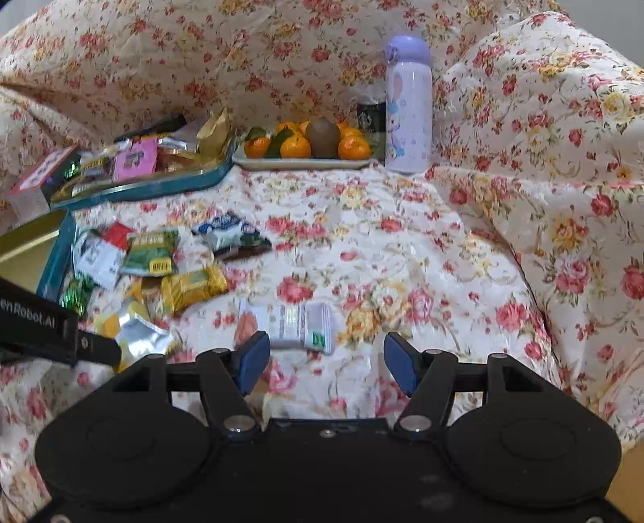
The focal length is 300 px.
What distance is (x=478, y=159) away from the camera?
0.30 meters

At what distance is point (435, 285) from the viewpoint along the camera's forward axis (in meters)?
0.22

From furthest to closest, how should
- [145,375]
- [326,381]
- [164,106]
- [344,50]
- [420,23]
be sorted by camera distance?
[164,106] > [344,50] > [420,23] > [326,381] > [145,375]

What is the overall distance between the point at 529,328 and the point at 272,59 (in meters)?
0.46

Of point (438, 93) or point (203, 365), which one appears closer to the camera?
point (203, 365)

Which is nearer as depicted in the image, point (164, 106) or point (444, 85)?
point (444, 85)

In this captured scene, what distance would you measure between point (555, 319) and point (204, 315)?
0.826 ft

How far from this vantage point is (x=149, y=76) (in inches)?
13.50

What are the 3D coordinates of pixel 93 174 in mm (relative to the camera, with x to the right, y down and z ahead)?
(-311, -117, 291)

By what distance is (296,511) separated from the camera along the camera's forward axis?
35 millimetres

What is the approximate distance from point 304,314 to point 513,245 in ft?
0.58

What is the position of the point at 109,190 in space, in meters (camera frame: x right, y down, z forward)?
(-0.282, -0.093, 0.301)

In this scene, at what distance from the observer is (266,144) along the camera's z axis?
1.203 feet

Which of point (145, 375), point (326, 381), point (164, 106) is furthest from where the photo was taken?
point (164, 106)

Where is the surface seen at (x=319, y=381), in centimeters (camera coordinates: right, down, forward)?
(-0.5, 6.7, 16.0)

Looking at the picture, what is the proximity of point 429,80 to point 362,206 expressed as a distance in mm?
201

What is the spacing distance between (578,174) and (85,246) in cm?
42.5

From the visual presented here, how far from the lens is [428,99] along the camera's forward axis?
32.9cm

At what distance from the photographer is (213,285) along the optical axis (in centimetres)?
20.1

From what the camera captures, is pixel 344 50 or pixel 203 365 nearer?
pixel 203 365

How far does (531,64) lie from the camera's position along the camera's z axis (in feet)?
0.64

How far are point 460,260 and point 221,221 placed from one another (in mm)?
206

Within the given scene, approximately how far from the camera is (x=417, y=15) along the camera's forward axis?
0.29 m
